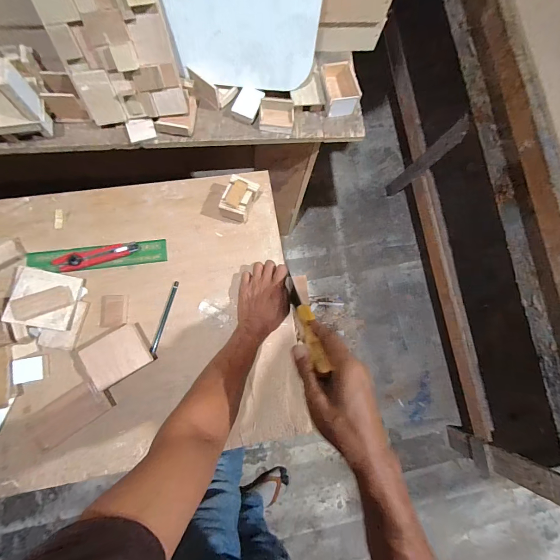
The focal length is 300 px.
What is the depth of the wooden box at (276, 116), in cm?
62.9
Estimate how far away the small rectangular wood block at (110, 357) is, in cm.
53.6
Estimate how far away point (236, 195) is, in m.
0.57
